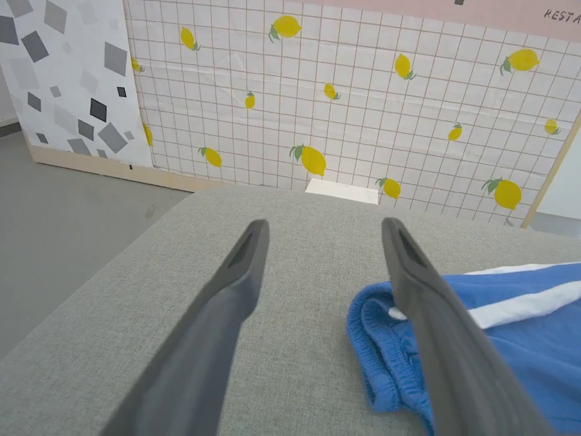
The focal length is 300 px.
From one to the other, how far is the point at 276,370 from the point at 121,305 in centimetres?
15.2

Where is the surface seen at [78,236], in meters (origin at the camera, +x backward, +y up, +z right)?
(-0.905, -0.053, -0.619)

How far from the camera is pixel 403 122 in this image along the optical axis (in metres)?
0.788

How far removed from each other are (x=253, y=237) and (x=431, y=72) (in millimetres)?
799

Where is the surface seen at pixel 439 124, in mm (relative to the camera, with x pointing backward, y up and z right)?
(-766, 254, 400)

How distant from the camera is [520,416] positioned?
0.049m

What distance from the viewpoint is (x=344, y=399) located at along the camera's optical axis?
0.192 m

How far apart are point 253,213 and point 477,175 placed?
725mm

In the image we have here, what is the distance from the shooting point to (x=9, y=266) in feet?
2.622

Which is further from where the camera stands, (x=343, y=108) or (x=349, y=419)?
(x=343, y=108)

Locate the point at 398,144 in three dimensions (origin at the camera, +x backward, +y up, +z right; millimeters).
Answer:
(-823, 211, 307)

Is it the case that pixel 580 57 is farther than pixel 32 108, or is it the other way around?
pixel 32 108

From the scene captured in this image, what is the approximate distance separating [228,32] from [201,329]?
2.920 ft

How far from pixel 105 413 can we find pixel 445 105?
2.830 ft

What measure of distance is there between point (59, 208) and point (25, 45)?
1.722 ft

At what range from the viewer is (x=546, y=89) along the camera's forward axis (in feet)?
2.160

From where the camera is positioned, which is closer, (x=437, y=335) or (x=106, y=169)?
(x=437, y=335)

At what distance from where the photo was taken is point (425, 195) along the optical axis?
0.883 metres

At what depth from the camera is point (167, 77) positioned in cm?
88.8

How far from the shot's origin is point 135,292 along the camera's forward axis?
0.282 m

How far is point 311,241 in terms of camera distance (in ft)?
1.105

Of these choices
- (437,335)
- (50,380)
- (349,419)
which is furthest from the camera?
(50,380)

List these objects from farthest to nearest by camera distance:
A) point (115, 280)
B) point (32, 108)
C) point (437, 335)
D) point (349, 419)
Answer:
point (32, 108)
point (115, 280)
point (349, 419)
point (437, 335)
